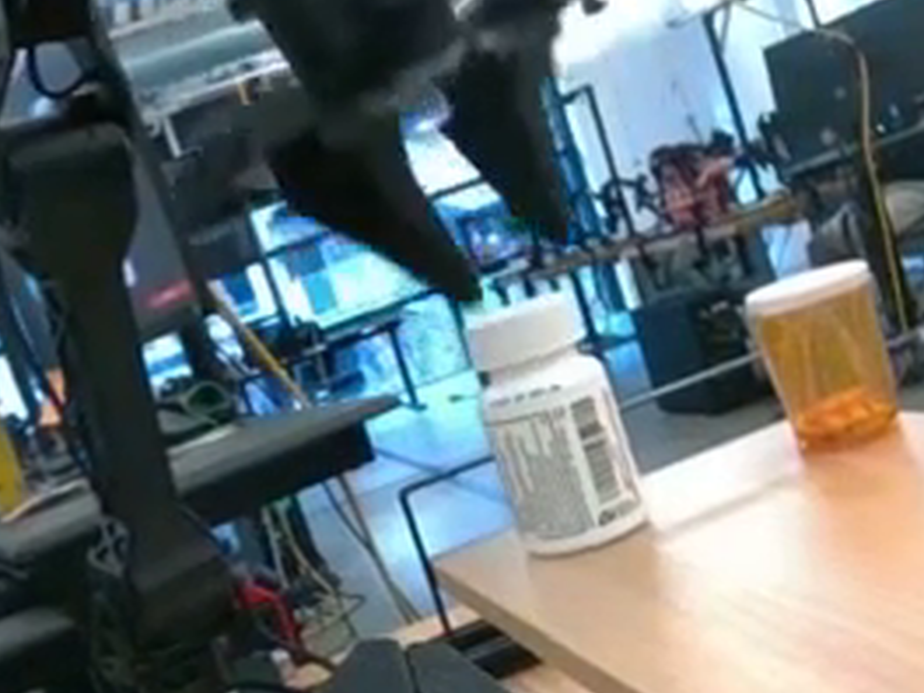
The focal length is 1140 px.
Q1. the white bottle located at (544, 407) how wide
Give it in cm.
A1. 4.9 centimeters, roughly.

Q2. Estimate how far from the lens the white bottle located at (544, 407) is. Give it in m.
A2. That's 0.419 meters.

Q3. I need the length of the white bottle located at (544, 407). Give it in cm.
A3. 9.4 centimeters or so.

